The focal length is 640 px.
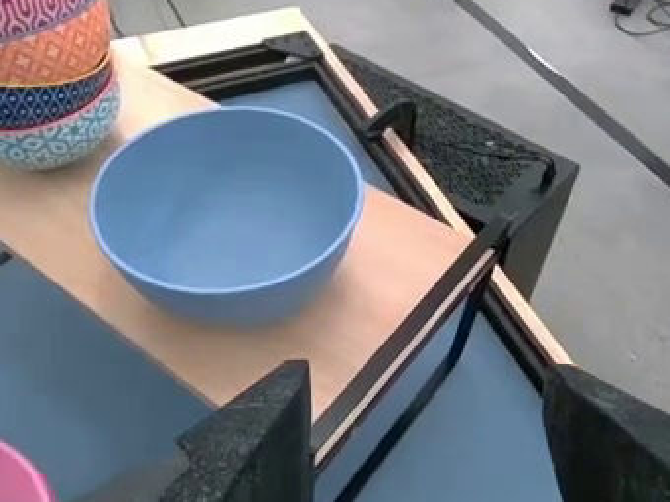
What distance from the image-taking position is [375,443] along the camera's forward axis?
0.503 metres

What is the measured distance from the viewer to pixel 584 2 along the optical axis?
3.252 metres

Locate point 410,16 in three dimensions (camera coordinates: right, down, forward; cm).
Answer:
(37.2, -113.0, 312.9)

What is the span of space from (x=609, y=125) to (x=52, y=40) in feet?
8.086

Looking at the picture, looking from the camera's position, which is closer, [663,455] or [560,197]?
[663,455]

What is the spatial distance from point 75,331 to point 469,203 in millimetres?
727

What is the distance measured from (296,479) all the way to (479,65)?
2.917m

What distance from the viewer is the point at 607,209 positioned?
2113mm

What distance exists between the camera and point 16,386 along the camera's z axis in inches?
21.06

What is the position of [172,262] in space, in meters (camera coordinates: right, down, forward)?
(-0.101, 0.008, 0.407)

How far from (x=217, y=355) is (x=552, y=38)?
3019 millimetres

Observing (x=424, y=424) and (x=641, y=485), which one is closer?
(x=641, y=485)

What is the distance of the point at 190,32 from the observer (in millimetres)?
901

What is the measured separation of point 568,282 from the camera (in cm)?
186.3

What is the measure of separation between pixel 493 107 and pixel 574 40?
75.3cm

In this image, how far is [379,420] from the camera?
0.518 metres

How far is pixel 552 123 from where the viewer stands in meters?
2.496

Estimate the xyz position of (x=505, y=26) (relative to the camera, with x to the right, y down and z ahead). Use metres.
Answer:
(0.822, -1.075, 3.075)

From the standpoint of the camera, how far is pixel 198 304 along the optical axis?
32.5 cm

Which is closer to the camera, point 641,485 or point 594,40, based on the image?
point 641,485

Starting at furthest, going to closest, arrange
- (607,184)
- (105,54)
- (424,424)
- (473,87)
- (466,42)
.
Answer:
(466,42), (473,87), (607,184), (424,424), (105,54)

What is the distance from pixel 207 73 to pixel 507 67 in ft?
7.315

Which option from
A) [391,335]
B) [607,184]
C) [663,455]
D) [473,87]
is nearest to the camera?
[663,455]
